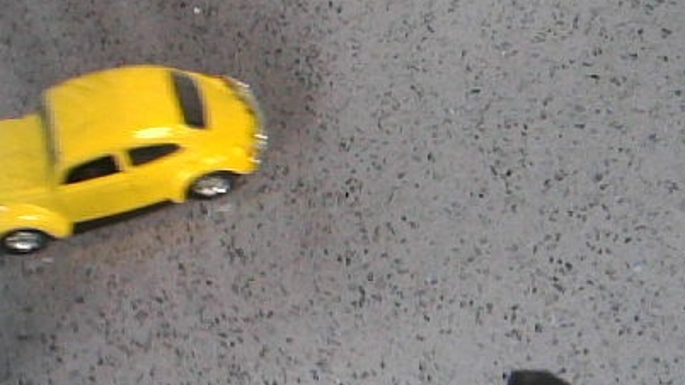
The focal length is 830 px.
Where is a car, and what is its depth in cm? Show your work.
Position in the image: (133, 137)
Edges: (83, 77), (124, 214)
Size in pixels = √((124 − 83)² + (214 − 77)²) = 143 px
True size ≈ 4.8 cm
Distance = focal length × true size / size in pixels = 830 × 4.8 / 143 = 27.9 cm
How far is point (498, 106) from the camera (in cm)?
30.8
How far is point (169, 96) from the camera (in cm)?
26.6
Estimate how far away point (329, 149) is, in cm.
30.6
